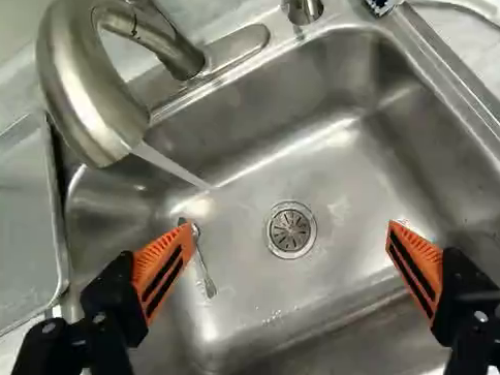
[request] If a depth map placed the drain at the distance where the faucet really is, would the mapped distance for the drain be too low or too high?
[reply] Too low.
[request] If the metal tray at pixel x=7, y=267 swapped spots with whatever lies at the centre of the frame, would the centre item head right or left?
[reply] Left.
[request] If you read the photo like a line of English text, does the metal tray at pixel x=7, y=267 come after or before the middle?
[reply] Before.
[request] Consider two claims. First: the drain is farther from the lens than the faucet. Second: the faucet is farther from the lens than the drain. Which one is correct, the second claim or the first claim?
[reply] The first claim.
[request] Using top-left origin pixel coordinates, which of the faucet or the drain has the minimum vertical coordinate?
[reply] The faucet.
